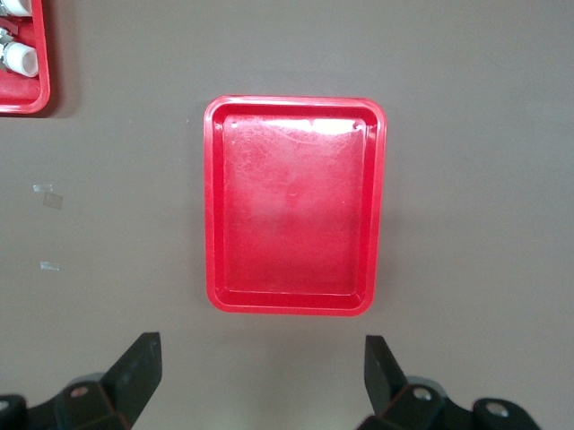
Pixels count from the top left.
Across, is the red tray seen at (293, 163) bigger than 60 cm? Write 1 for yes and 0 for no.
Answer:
0
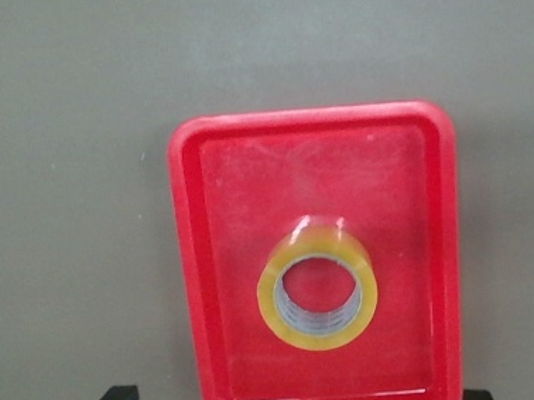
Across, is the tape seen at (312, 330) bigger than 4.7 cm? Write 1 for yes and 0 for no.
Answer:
1
